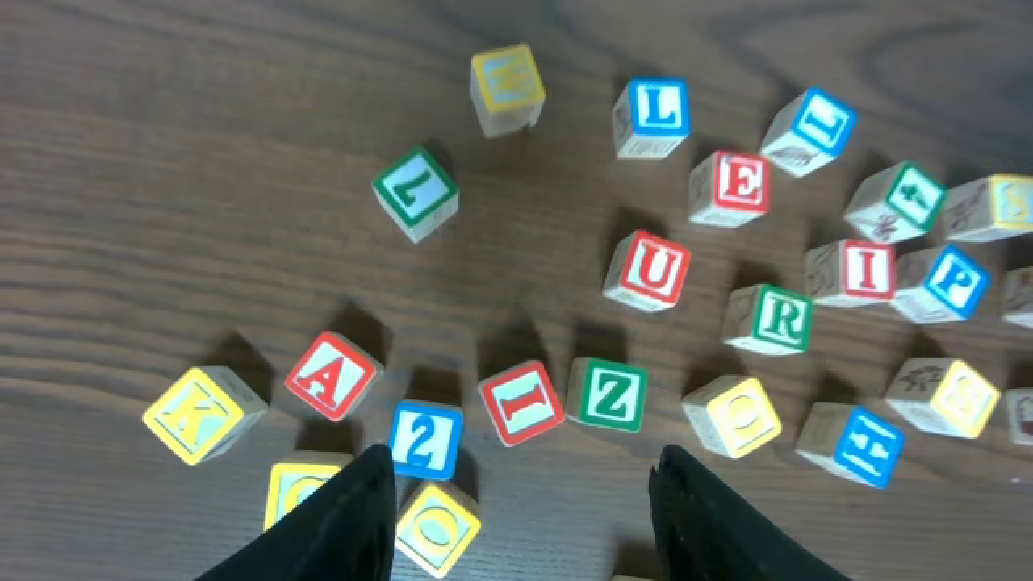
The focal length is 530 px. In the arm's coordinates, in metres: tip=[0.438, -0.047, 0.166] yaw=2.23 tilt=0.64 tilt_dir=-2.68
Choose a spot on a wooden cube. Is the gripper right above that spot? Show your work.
Wooden cube: pixel (439, 523)
Spot straight below the gripper: (467, 416)
Error right in the picture ~ -0.012 m
Error up in the picture ~ -0.044 m
Picture right, in the arm's axes = (cos(yaw), sin(yaw)) = (cos(2.23), sin(2.23)) = (-0.612, 0.790)
Picture up, in the arm's axes = (-sin(yaw), cos(yaw)) = (-0.790, -0.612)
Move = error right * picture right + error up * picture up = -0.012 * (-0.612, 0.790) + (-0.044) * (-0.790, -0.612) = (0.042, 0.017) m
Target = tip + move = (0.438, -0.047) + (0.042, 0.017) = (0.480, -0.030) m
Distance to move = sqrt(0.042**2 + 0.017**2) = 0.045 m
Lined up (within 0.02 m)? 0.045 >= 0.02, so no
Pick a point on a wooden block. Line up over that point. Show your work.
Wooden block: pixel (941, 394)
Spot straight below the gripper: (467, 416)
Error right in the picture ~ 0.237 m
Error up in the picture ~ 0.011 m
Picture right, in the arm's axes = (cos(yaw), sin(yaw)) = (cos(2.23), sin(2.23)) = (-0.612, 0.790)
Picture up, in the arm's axes = (-sin(yaw), cos(yaw)) = (-0.790, -0.612)
Move = error right * picture right + error up * picture up = 0.237 * (-0.612, 0.790) + 0.011 * (-0.790, -0.612) = (-0.154, 0.180) m
Target = tip + move = (0.438, -0.047) + (-0.154, 0.180) = (0.284, 0.133) m
Distance to move = sqrt((-0.154)**2 + 0.180**2) = 0.237 m
Lined up already (within 0.02 m)? 0.237 >= 0.02, so no
